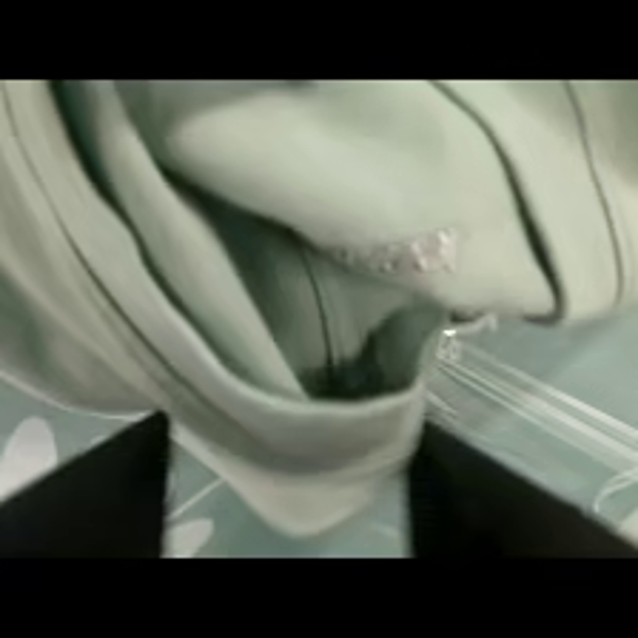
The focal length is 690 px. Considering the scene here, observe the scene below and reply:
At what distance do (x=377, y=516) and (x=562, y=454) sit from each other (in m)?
0.078

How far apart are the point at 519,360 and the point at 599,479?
7.1 cm

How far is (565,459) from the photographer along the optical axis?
25.1cm

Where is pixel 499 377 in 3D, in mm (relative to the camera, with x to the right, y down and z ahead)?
(67, 16, 228)

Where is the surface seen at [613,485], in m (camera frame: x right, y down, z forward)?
(0.123, 0.061, 0.266)

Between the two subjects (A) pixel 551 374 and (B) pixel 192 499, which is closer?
(B) pixel 192 499

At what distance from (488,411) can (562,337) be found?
0.120 feet

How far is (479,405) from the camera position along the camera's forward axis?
227 millimetres

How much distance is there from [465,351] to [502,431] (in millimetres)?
37

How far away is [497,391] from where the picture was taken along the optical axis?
22.9 centimetres

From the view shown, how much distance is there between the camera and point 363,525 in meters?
0.219

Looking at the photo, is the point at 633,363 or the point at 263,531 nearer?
the point at 263,531

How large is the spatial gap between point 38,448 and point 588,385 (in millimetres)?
185

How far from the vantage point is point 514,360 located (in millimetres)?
228

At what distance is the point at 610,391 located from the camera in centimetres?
25.1

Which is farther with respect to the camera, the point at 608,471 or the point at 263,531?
the point at 608,471

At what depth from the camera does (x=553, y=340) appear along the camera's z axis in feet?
0.763

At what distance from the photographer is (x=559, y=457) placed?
250mm

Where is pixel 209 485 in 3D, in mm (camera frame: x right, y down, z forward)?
(-25, 44, 193)

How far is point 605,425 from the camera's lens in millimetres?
255

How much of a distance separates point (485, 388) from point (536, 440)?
1.33 inches
